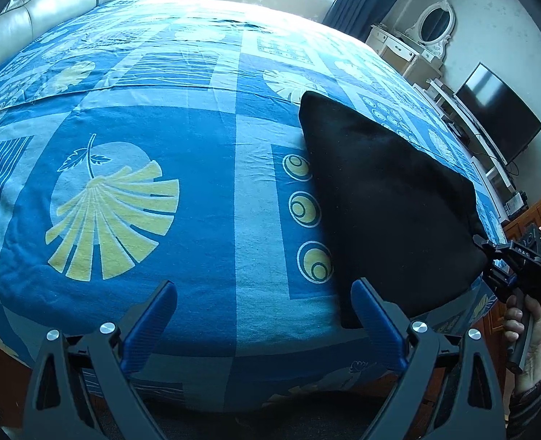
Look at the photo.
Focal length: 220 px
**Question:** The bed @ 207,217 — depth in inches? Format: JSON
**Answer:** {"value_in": 6.1}

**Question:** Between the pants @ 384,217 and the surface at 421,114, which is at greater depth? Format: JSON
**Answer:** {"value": "surface at 421,114"}

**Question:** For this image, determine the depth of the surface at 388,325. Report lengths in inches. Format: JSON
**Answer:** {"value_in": 2.9}

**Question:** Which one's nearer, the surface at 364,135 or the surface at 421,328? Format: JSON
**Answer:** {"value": "surface at 421,328"}

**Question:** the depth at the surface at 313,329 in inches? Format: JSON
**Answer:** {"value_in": 5.5}

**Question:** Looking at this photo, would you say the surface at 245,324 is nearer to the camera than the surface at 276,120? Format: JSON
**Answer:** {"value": true}

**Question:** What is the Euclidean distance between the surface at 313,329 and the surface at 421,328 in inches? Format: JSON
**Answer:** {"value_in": 3.5}

